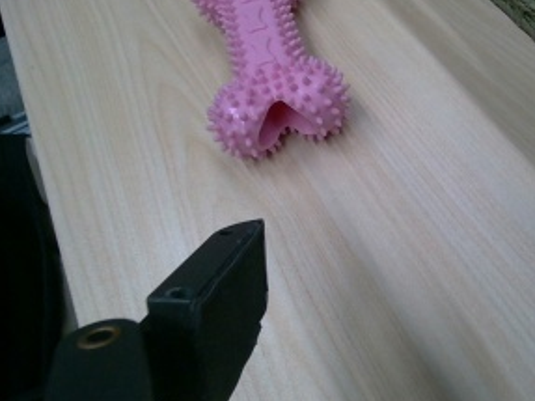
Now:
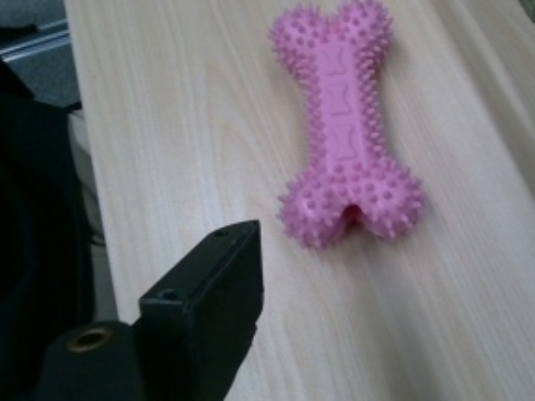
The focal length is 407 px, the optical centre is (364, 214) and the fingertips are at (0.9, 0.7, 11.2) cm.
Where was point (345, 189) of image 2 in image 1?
[268, 87]
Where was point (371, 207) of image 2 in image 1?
[293, 96]
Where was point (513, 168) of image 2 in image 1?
[437, 64]
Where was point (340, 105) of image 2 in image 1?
[256, 23]
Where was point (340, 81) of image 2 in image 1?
[254, 5]
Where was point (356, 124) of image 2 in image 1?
[273, 35]
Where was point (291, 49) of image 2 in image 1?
out of view
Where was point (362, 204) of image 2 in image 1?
[285, 96]
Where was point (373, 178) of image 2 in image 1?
[292, 72]
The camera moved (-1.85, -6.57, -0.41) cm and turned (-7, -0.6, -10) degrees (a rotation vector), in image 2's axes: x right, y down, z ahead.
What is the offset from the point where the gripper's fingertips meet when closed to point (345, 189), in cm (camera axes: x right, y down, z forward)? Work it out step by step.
Same point in image 1: (268, 87)
Lens distortion: small
With the camera's turn undone = (268, 87) rotated by (7, 0.6, 10) degrees = (297, 15)
Shift in y = 15 - 189 = -174 px
Pixels from centre = 15 - 214 = -199 px
Depth = (focal length * move down - pixels from centre * move ahead) / shift = (407 * (-6.57) - (-199) * (-0.41)) / (-174) = (-2673.99 - 81.59) / (-174) = -2755.58 / (-174) = 15.8 cm
Right of the camera = (x - centre x) * depth / focal length = (345 - 364) * 15.8 / 407 = -0.7 cm
Down from the camera = (y - centre y) * depth / focal length = (189 - 214) * 15.8 / 407 = -1.0 cm
From the fingertips = (right, down, depth) - fingertips = (-0.7, -1.0, 15.8) - (0.9, 0.7, 11.2) = (-1.6, -1.7, 4.6) cm
Between the fingers? no
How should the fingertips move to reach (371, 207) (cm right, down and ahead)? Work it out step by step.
Same point in image 1: (293, 96)
Lens distortion: small
With the camera's turn undone = (293, 96) rotated by (7, 0.6, 10) degrees = (321, 29)
Shift in y = 29 - 207 = -178 px
Pixels from centre = 29 - 214 = -185 px
Depth = (focal length * move down - pixels from centre * move ahead) / shift = (407 * (-6.57) - (-185) * (-0.41)) / (-178) = (-2673.99 - 75.85) / (-178) = -2749.84 / (-178) = 15.4 cm
Right of the camera = (x - centre x) * depth / focal length = (371 - 364) * 15.4 / 407 = 0.3 cm
Down from the camera = (y - centre y) * depth / focal length = (207 - 214) * 15.4 / 407 = -0.3 cm
From the fingertips = (right, down, depth) - fingertips = (0.3, -0.3, 15.4) - (0.9, 0.7, 11.2) = (-0.6, -1.0, 4.2) cm
Between the fingers? no
